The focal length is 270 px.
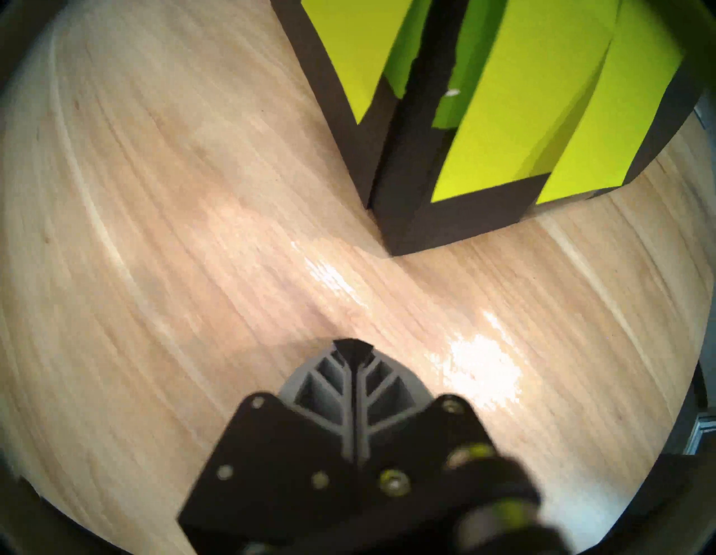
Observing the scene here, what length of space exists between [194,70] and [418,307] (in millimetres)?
200

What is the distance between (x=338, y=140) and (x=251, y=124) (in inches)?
1.99

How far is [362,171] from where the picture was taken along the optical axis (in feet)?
0.395

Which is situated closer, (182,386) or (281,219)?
(182,386)

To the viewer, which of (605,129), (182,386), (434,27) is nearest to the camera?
(434,27)

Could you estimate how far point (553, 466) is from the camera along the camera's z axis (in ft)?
0.389

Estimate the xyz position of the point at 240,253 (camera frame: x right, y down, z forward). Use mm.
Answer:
(-54, -10, 124)

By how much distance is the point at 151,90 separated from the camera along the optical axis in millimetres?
141

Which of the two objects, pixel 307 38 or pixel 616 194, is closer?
pixel 307 38

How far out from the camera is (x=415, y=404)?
7.8cm

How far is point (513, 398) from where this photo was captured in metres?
0.125

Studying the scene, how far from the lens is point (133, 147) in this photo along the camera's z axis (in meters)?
0.130

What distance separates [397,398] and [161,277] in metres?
0.114

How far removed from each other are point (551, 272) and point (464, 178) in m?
0.114

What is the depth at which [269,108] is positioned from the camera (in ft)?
0.482

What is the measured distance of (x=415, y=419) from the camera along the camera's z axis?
0.230 ft

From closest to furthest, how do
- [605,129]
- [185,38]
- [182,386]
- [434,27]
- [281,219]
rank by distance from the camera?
[434,27] < [605,129] < [182,386] < [281,219] < [185,38]

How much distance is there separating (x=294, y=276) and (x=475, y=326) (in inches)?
3.62

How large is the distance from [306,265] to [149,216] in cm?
8.3

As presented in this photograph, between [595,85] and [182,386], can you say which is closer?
[595,85]

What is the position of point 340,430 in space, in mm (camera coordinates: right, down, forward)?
(-4, 42, 70)

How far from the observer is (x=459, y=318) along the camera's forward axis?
132 mm

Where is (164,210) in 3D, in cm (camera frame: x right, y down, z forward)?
(-9.5, -3.2, 12.4)
